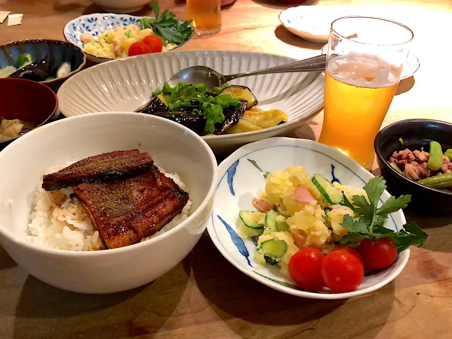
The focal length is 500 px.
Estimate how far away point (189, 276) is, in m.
0.334
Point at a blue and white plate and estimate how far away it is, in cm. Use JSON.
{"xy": [254, 182], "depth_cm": 40.0}
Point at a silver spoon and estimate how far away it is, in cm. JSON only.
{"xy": [221, 79], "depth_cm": 51.3}
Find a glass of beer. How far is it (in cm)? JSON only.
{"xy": [361, 81], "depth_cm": 40.0}
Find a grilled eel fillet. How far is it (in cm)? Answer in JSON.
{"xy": [131, 205], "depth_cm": 32.2}
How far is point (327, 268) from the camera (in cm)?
30.6
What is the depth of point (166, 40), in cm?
62.3
